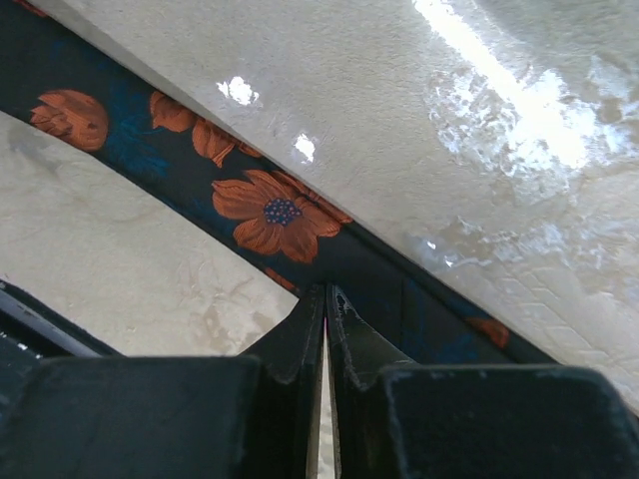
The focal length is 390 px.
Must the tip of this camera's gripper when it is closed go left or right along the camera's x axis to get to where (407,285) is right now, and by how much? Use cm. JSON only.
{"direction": "right", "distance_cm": 3.3}

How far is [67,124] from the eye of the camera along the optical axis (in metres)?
0.140

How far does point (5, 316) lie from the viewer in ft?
0.630

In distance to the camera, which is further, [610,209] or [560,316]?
[560,316]

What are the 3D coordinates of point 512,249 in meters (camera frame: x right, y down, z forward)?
(0.070, 0.002, 0.147)

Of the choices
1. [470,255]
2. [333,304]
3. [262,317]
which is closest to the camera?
[333,304]

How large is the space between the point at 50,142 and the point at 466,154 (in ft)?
0.511

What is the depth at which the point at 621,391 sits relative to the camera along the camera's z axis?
169 mm

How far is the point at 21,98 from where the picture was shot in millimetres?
136

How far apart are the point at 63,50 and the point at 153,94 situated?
32mm

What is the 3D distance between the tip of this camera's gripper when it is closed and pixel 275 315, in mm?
35

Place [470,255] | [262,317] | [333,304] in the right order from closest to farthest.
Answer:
[333,304] < [470,255] < [262,317]

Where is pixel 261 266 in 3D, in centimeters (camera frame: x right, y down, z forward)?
(-2.7, 0.9, 15.8)

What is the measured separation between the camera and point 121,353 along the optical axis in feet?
0.638

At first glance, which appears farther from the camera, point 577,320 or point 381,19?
point 577,320

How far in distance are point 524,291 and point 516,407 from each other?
0.138m

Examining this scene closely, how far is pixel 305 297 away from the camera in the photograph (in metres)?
0.126

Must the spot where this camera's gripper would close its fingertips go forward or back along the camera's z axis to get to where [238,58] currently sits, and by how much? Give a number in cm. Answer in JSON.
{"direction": "back", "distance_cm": 2.0}

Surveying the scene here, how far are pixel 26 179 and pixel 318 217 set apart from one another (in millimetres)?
121

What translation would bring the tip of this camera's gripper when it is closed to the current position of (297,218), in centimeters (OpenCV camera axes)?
(-1.0, -2.8, -0.3)

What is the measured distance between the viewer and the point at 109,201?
0.158m

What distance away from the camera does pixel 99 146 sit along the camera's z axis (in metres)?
0.143

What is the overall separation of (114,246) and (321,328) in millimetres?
110

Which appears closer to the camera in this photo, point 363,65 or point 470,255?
point 363,65

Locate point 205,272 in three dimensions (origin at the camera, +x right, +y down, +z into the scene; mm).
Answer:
(-52, 12, 168)

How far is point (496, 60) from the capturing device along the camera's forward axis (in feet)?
0.397

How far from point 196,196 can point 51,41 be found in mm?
68
